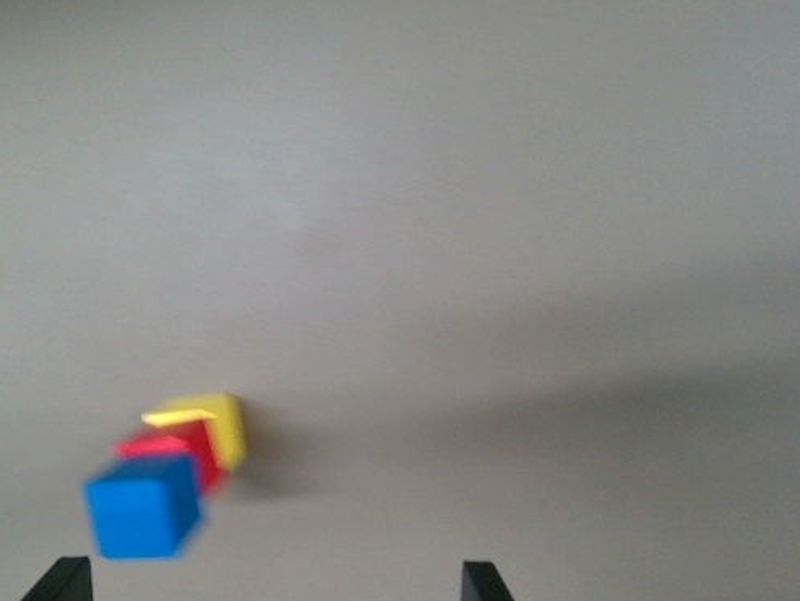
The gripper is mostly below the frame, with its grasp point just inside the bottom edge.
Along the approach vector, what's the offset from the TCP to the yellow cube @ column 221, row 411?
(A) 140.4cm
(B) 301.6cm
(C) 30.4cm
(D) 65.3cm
C
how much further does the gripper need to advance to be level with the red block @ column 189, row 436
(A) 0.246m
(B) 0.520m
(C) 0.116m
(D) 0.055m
A
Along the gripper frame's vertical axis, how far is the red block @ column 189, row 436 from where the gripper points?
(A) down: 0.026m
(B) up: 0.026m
A
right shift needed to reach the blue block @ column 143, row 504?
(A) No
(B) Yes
A
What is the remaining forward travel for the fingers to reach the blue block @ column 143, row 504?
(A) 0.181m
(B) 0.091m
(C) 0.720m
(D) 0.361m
A
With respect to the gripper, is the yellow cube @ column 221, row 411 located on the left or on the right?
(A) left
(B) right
A
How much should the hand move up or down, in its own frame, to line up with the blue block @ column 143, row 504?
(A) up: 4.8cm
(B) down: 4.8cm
B
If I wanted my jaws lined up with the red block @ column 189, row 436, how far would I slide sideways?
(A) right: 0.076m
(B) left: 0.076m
B
